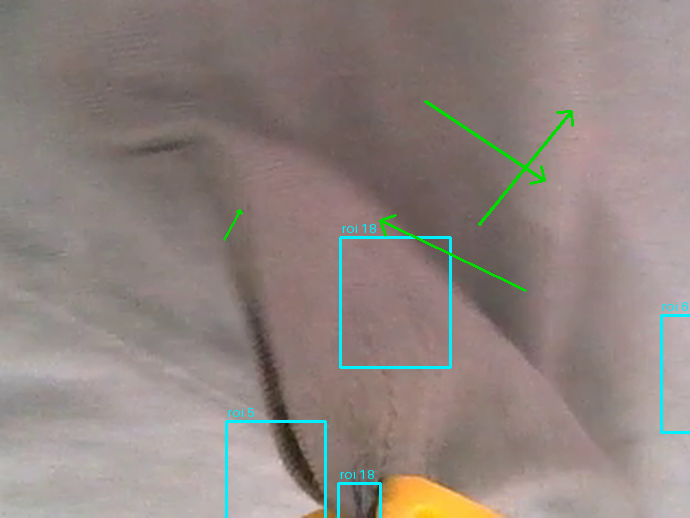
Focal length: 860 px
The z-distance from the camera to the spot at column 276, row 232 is 12 cm.
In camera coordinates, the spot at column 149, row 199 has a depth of 12 cm.
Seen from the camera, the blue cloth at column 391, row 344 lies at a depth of 12 cm.
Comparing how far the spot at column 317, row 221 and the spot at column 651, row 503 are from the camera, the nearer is the spot at column 317, row 221.
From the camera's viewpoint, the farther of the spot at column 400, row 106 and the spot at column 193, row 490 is the spot at column 193, row 490.
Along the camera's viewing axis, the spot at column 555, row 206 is 13 cm out.
